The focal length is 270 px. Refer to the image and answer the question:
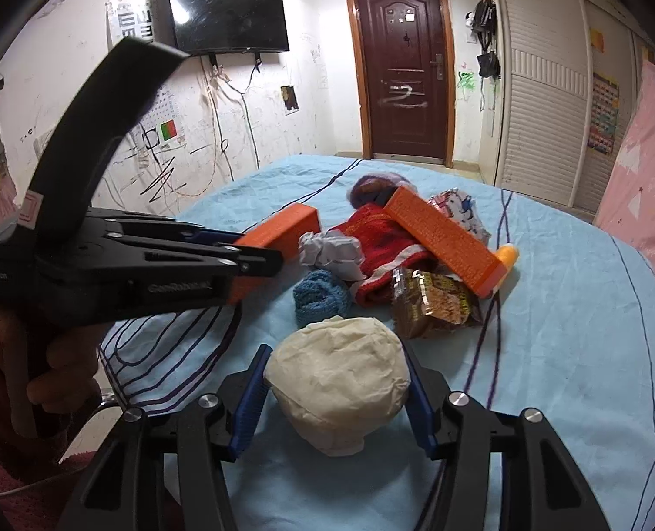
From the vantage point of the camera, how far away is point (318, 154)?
2.23 m

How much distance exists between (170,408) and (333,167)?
33.2cm

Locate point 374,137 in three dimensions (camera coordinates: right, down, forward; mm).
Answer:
(459, -1290, 2446)

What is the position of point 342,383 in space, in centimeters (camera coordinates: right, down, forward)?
(0.5, 4.0, 8.5)

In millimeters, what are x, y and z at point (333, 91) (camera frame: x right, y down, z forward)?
(46, -1694, 2193)

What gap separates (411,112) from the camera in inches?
84.46

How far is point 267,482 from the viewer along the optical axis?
0.09m

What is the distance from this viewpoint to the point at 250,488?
0.08 metres

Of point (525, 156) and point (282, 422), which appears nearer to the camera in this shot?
point (282, 422)

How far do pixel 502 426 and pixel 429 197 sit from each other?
24.8 centimetres

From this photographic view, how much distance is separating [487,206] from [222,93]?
1.31m

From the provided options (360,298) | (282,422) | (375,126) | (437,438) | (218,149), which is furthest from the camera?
(375,126)

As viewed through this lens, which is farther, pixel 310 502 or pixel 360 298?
pixel 360 298

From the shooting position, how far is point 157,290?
0.08 m

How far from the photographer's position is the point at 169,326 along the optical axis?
163mm

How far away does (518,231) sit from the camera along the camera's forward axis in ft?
0.69

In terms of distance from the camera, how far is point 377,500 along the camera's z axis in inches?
2.94

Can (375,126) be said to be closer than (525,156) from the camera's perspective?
No

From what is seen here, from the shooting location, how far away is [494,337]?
0.430 feet

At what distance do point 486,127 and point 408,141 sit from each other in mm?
804

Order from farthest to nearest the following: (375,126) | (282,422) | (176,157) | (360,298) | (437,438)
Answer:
(375,126) > (176,157) > (360,298) > (282,422) > (437,438)

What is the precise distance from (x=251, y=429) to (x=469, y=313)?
121mm

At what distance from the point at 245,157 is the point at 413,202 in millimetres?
1378
